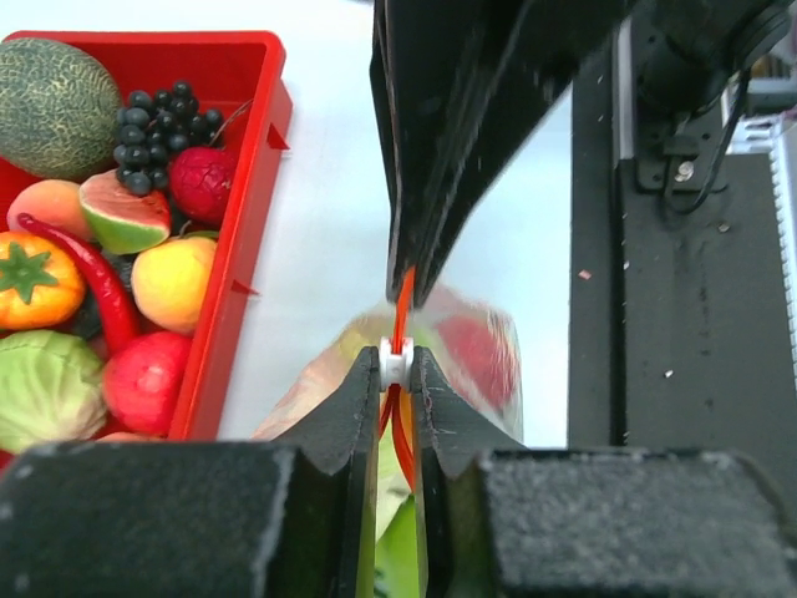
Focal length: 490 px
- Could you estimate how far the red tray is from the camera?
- About 44.5 centimetres.
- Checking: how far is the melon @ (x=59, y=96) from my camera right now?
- About 40.0 centimetres.
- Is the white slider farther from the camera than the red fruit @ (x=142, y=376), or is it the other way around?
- The red fruit.
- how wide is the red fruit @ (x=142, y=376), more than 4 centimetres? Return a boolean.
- True
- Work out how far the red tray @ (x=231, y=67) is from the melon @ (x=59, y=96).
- About 14.2 centimetres.
